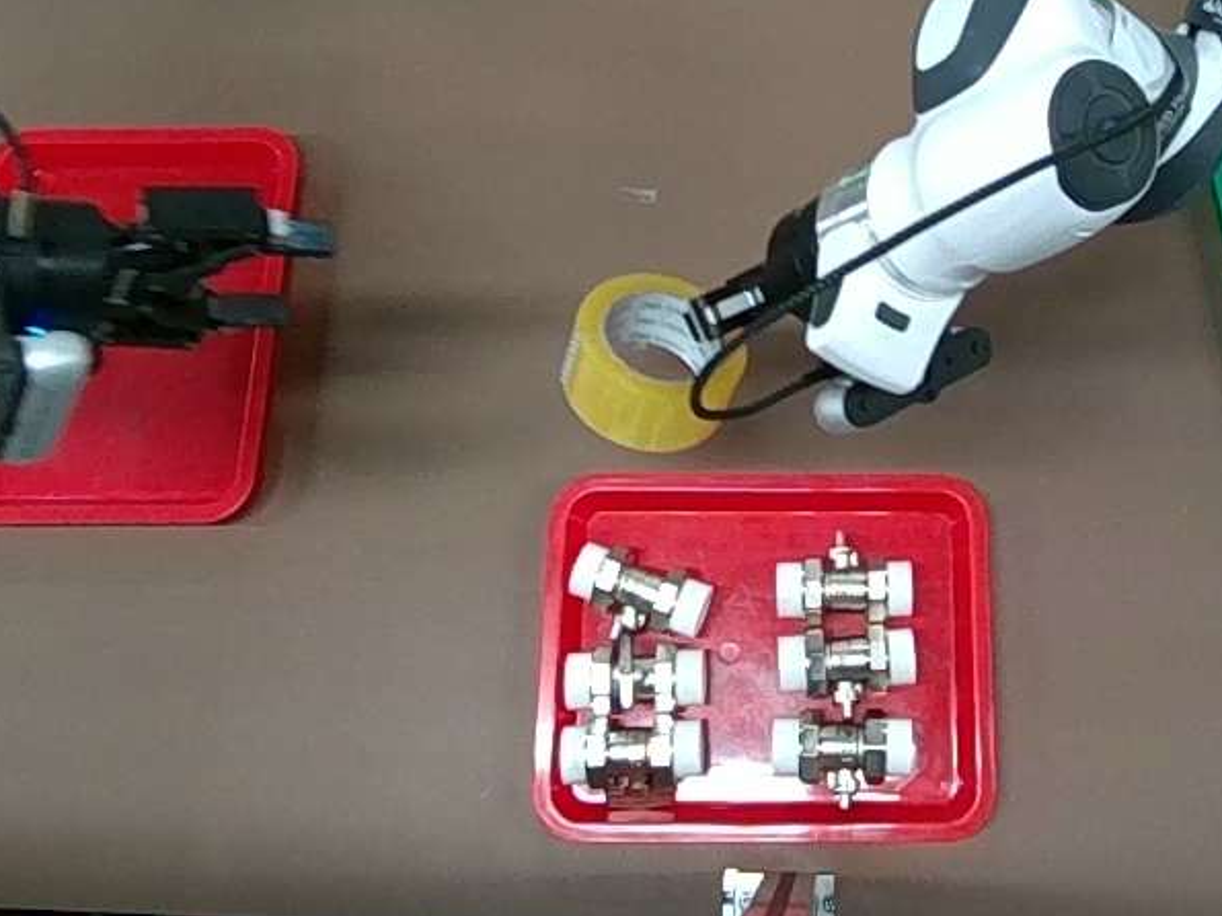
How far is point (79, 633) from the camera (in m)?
1.029
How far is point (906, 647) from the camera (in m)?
0.987
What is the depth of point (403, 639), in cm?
102.9
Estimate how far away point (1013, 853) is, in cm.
97.8
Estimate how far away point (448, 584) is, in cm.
104.1
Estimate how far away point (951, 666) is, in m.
1.017
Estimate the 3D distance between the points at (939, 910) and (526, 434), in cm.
47.7
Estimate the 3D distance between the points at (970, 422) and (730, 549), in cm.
21.8
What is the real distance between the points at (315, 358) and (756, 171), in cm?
39.9
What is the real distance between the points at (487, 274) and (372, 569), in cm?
25.6
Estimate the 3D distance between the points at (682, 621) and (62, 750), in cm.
47.4
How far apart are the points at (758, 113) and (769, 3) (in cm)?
11.2
